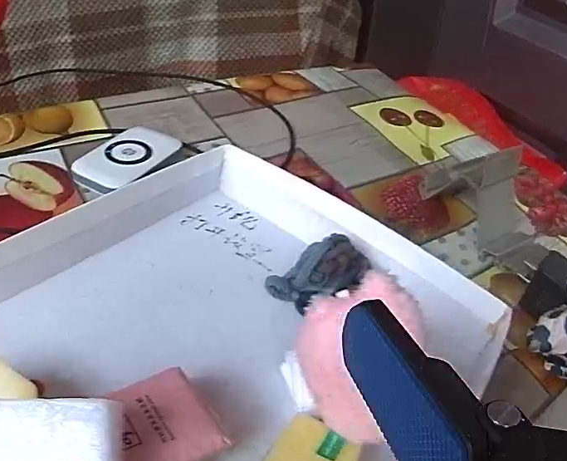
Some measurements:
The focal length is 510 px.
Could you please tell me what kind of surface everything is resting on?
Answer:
A table with a fruit-patterned covering
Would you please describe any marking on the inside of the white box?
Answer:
There is dark handwriting on the inside of the white box.
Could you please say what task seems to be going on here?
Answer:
The gripper seems to be picking up or placing a fluffy pink object in a shallow white box.
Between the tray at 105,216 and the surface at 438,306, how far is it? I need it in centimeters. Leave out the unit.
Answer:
23.0
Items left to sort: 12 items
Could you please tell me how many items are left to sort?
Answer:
There are 12 items left to sort.
